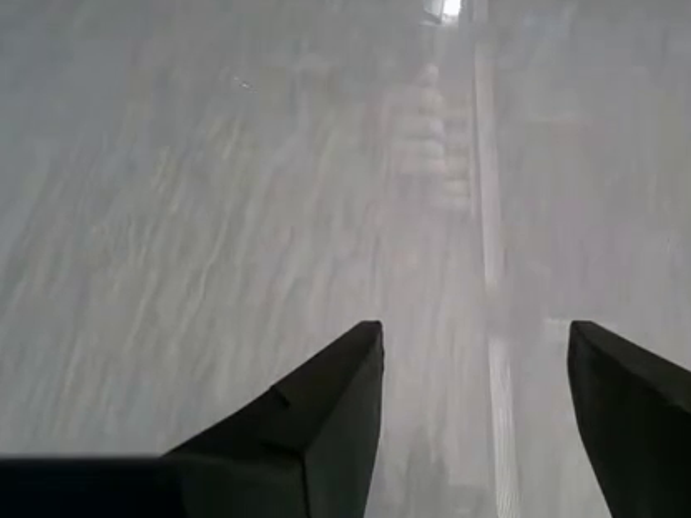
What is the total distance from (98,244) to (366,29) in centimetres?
15.9

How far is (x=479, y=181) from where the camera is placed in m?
0.239

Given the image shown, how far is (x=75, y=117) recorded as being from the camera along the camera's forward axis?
0.804 ft

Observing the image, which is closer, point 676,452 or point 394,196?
point 676,452

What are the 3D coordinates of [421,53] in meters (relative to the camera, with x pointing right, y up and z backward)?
(0.038, 0.102, -0.265)

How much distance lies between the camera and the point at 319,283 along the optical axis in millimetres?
220

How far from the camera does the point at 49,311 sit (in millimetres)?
213

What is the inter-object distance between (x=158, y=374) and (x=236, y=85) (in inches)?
5.18

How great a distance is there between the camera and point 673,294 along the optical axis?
221 mm

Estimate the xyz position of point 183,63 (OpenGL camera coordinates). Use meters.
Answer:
(-0.073, 0.089, -0.258)

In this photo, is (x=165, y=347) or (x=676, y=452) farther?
(x=165, y=347)

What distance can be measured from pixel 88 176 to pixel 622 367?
0.220 metres

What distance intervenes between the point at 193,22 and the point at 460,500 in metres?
0.242

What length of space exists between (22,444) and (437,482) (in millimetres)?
143

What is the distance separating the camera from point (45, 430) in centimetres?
19.8

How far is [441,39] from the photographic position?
0.270m

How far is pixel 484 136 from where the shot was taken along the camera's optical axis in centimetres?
24.8

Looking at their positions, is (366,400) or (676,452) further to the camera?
(366,400)

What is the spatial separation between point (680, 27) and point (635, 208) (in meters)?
0.127

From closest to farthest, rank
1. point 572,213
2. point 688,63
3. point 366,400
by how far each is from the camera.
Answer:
point 366,400, point 572,213, point 688,63

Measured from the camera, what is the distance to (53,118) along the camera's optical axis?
9.62 inches

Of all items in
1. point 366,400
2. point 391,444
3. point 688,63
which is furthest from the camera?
point 688,63

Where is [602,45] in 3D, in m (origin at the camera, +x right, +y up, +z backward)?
(0.137, 0.114, -0.273)
